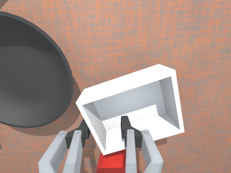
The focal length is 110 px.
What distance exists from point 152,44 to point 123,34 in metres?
0.034

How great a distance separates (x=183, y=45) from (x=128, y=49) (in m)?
0.062

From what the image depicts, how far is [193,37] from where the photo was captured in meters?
0.122

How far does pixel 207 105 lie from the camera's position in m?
0.153

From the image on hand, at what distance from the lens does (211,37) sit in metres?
0.123

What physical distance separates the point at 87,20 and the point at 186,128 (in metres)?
0.193

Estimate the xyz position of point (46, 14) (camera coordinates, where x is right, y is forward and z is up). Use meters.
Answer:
(-0.068, 0.109, 0.071)

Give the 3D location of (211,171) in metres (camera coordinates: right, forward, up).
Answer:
(0.175, 0.201, -0.155)

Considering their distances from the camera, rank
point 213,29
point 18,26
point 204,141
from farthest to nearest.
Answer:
point 204,141 > point 213,29 > point 18,26

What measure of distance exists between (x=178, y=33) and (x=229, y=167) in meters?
0.259

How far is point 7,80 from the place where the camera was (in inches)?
4.94

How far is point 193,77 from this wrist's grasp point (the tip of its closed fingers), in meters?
0.121

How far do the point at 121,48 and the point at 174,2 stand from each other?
6.8cm

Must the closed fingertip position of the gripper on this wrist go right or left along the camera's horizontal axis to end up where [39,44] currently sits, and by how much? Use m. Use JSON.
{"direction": "left", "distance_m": 0.065}

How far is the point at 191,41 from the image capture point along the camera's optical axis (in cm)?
12.3

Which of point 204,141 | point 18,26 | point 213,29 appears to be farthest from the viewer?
point 204,141

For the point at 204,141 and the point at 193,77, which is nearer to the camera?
the point at 193,77

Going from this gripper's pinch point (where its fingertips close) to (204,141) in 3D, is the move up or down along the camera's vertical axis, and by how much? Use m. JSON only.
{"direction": "down", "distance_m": 0.044}

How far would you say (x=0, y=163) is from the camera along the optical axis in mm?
174

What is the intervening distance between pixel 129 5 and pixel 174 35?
57mm

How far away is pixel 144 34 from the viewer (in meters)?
0.119

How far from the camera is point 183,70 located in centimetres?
13.4

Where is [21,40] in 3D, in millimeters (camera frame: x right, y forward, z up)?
(-94, 111, 46)

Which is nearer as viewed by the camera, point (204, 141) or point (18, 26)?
point (18, 26)

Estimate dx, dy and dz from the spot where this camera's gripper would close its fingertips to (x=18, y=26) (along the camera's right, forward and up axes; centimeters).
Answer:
(-7.5, -4.0, 9.7)

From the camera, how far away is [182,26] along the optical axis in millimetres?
118
